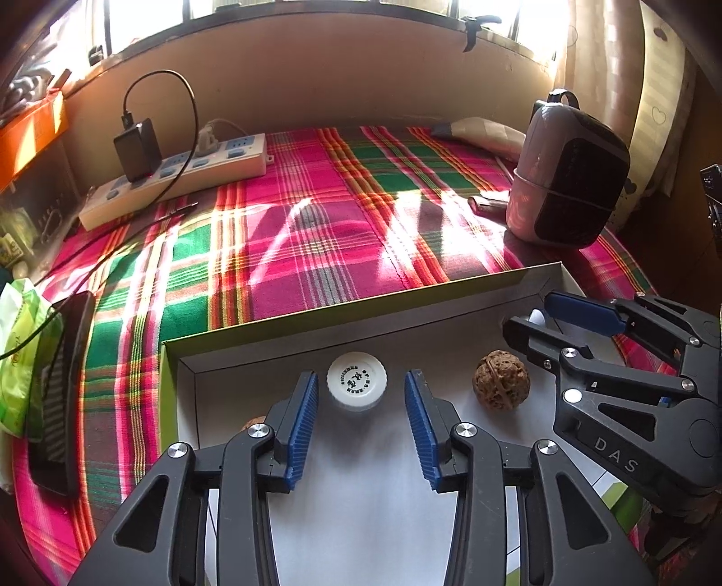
distance camera the box located at 362,517
The camera is 9.8 centimetres from the box located at 362,517.
In the real world, how wide is the cap located at 357,375?
About 2.6 centimetres across.
Give me the depth of the cap located at 357,375.
About 12.0 centimetres from the camera.
